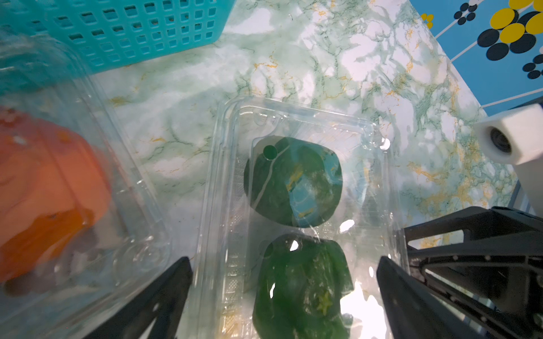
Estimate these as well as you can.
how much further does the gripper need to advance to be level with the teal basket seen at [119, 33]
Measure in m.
0.083 meters in the pointing direction.
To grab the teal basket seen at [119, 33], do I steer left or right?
Hmm, left.
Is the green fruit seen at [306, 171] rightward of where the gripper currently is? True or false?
true
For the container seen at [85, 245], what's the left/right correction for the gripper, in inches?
5.1 inches left.
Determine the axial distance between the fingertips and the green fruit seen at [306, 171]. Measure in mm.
50 millimeters.
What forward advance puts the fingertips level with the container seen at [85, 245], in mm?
Roughly 26 millimeters.
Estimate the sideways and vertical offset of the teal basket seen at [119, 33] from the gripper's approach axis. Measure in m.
It's 0.106 meters left and 0.101 meters up.
